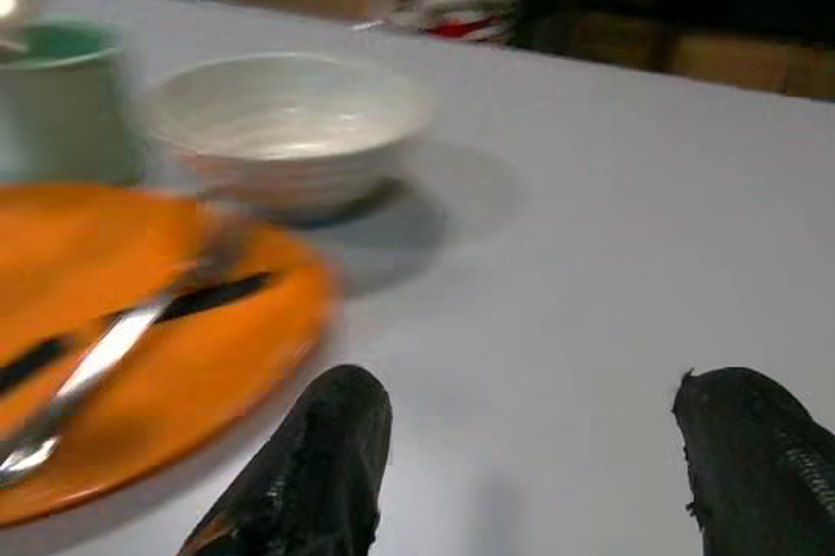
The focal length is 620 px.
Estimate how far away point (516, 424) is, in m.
0.261
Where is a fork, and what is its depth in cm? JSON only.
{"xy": [92, 377], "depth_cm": 25.5}
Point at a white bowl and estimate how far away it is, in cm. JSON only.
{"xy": [284, 128], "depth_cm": 40.8}
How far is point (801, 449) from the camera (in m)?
0.071
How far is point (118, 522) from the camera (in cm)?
21.4
